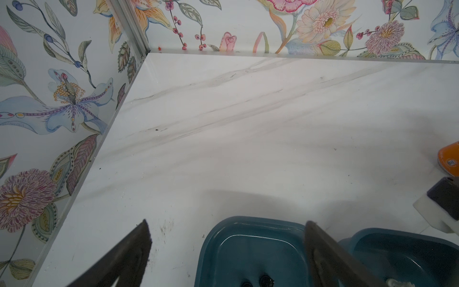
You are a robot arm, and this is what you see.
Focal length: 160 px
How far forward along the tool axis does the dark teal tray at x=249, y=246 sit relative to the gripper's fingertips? I'd say 9.1 centimetres.
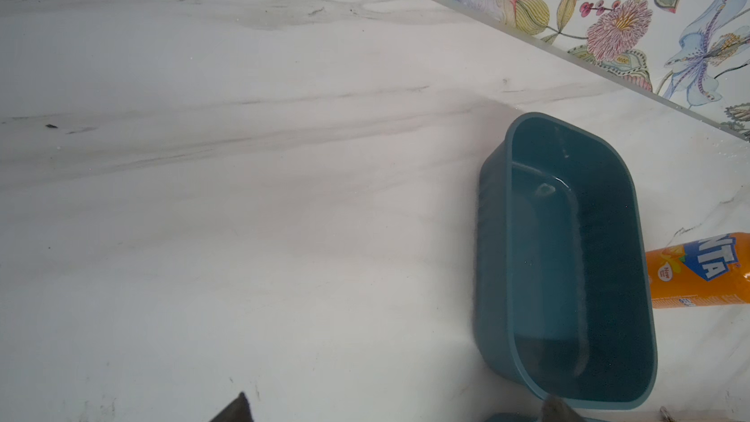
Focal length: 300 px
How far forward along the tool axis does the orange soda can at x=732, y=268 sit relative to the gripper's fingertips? I'd say 18.0 centimetres.
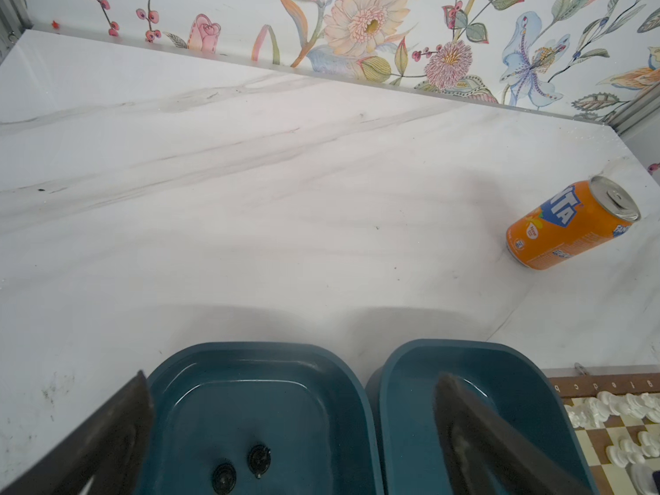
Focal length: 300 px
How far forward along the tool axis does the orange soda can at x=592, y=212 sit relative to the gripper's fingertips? I'd say 21.8 centimetres.
